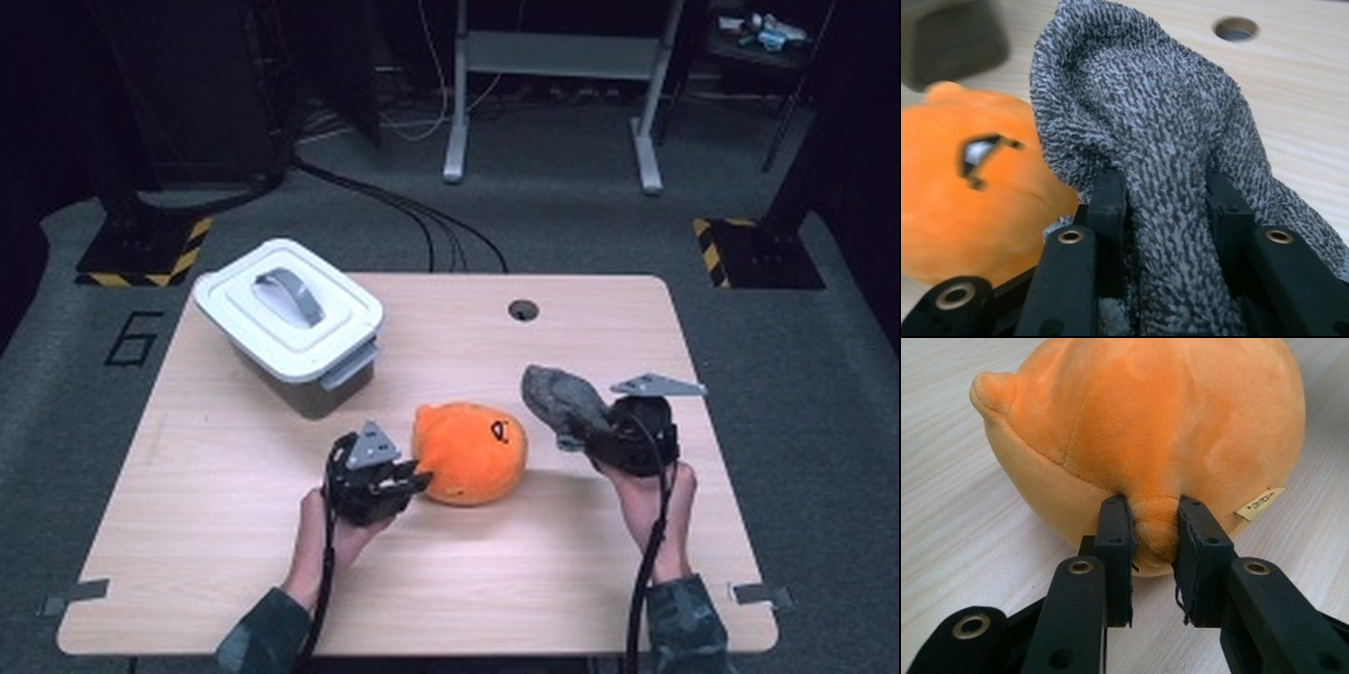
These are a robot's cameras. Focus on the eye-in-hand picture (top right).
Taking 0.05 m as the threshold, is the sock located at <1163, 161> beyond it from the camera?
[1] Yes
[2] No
[1] Yes
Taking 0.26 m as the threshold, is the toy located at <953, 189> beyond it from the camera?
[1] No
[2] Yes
[1] No
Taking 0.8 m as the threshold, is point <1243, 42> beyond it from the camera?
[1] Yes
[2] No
[2] No
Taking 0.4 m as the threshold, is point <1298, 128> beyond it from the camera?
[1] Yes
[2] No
[2] No
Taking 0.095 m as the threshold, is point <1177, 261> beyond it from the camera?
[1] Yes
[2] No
[2] No
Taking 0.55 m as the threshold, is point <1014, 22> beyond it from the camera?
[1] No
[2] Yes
[1] No
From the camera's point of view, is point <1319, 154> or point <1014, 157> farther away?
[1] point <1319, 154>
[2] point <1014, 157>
[1] point <1319, 154>
